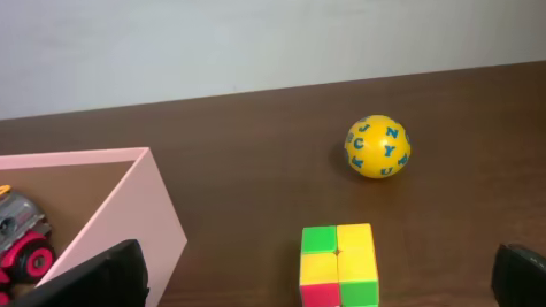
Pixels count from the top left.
I need to move sideways to line up with the colour cube near (x=339, y=274), and the move is 0.9cm to the right.
With respect to the fingers, the ball is located on the right.
Along the tool axis, the colour cube near (x=339, y=274) sits beyond the tool tip by 10.2cm.
Relative to my fingers, the box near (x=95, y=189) is on my left.
Counting only the direction the gripper points, the truck is ahead of the jaw tips by 14.0cm.
